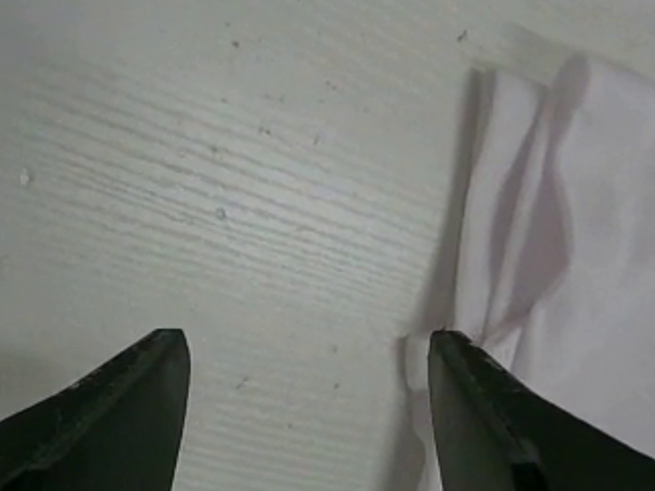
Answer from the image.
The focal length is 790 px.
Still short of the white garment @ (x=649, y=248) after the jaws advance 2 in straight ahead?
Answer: yes
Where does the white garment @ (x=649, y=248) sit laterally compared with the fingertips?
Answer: 4.5 in right
